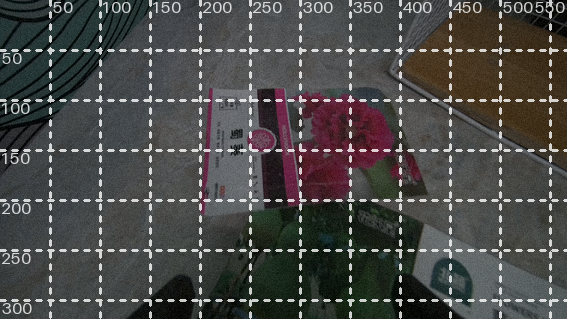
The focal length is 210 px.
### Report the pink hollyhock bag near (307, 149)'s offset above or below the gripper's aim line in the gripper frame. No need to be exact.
up by 2 cm

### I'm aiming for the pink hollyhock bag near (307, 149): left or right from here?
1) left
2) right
2)

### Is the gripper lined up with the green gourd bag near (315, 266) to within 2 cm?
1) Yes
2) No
2)

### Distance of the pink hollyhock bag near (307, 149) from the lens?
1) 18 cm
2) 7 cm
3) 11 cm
1)

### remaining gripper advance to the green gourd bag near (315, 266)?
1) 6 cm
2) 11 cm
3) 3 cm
3)

